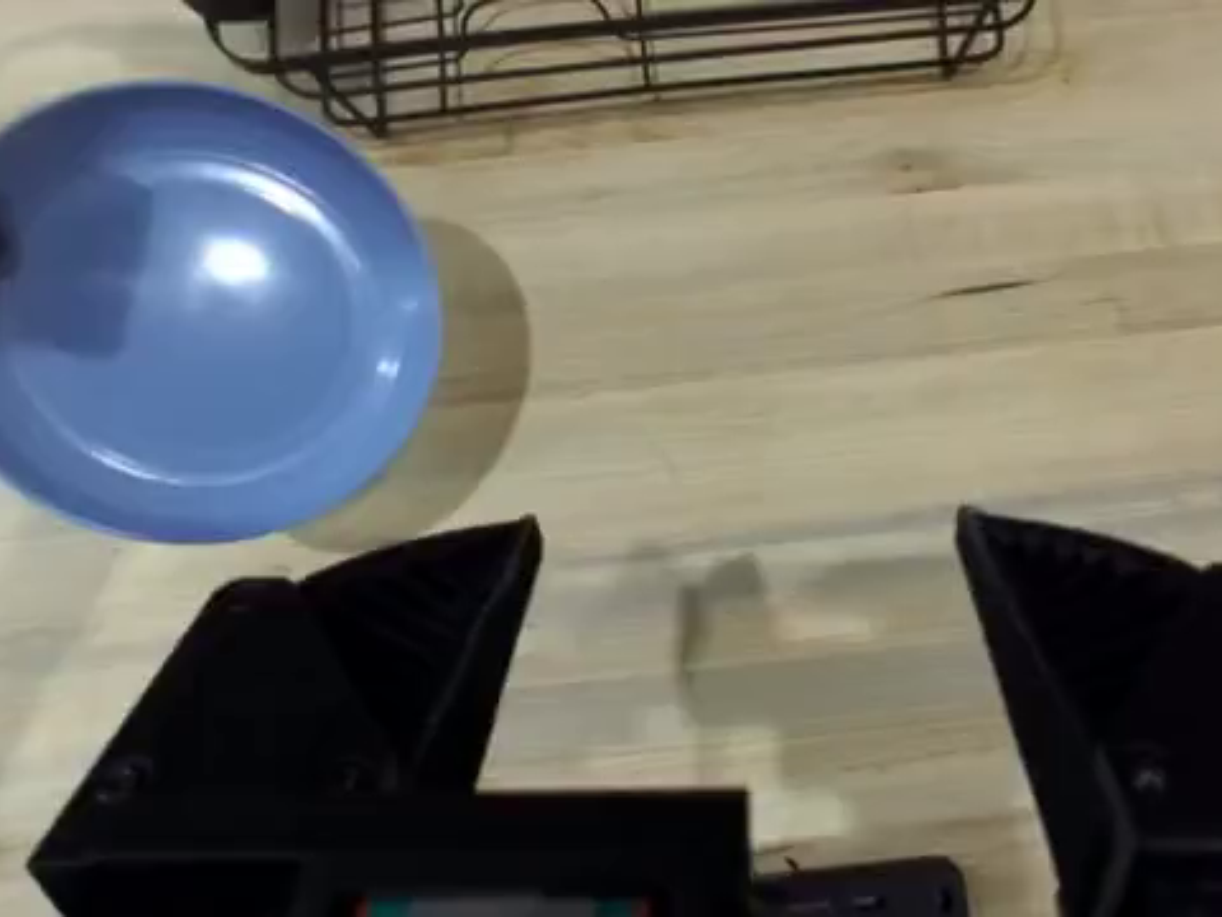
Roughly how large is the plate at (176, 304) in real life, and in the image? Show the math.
Actual span ≈ 17.0 cm
Edges: (89, 527), (274, 102)
Apparent span = √((274 - 89)² + (527 - 102)²) = 464 px
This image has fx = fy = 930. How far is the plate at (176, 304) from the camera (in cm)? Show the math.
Depth = focal length · actual span / apparent span = 930 · 17.0 / 464 = 34.1 cm
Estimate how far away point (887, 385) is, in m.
0.49
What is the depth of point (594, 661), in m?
0.47
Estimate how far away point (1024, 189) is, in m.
0.51
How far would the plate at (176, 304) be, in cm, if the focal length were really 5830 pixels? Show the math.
Depth = focal length · actual span / apparent span = 5830 · 17.0 / 464 = 213.6 cm
